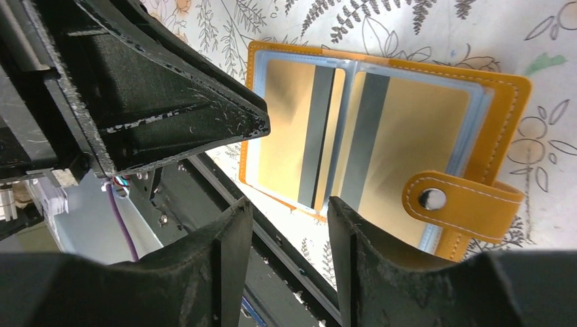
I need to know whether the card holder at (377, 118) is less than 0.08 metres from the hand's fingertips. Return a boolean.
=> true
